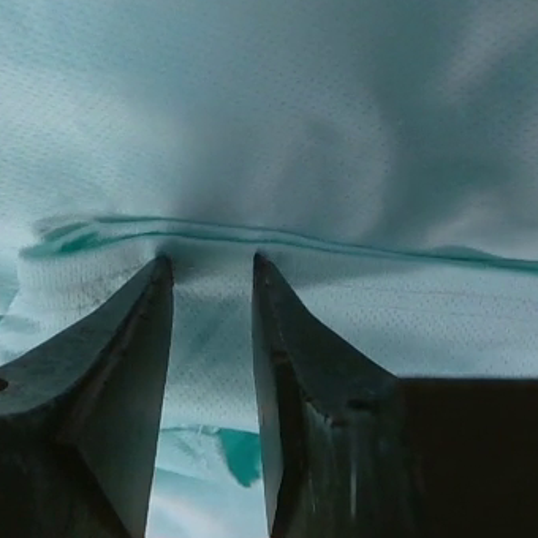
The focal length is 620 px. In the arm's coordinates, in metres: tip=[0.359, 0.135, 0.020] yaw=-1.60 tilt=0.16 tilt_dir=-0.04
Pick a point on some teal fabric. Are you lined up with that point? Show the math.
Teal fabric: pixel (407, 59)
Where the gripper would land: (211, 256)
Error right in the picture ≈ 0.039 m
Error up in the picture ≈ 0.052 m
Picture right, in the arm's axes = (cos(yaw), sin(yaw)) = (cos(-1.60), sin(-1.60)) = (-0.029, -1.000)
Picture up, in the arm's axes = (-sin(yaw), cos(yaw)) = (1.000, -0.029)
Move = error right × picture right + error up × picture up = 0.039 × (-0.029, -1.000) + 0.052 × (1.000, -0.029) = (0.051, -0.041) m
Goal = tip + move = (0.359, 0.135) + (0.051, -0.041) = (0.410, 0.094) m
Distance to move = √(0.051² + (-0.041)²) = 0.065 m
Lined up (within 0.02 m)? 0.065 ≥ 0.02, so no
